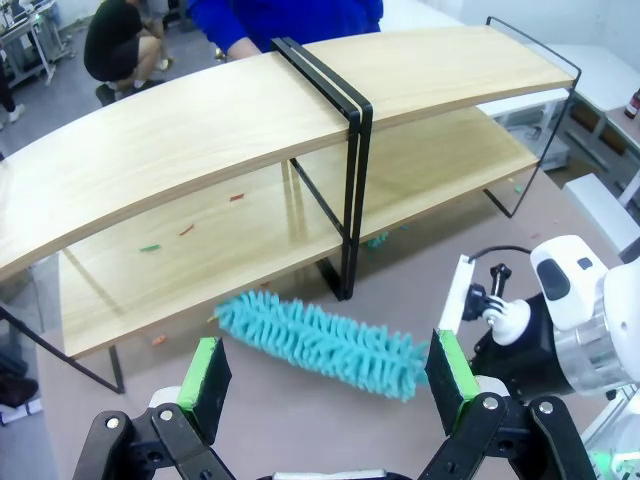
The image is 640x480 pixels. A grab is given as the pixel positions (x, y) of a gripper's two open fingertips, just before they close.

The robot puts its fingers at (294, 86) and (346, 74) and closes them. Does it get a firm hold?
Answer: Yes

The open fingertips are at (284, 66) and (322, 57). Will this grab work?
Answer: No

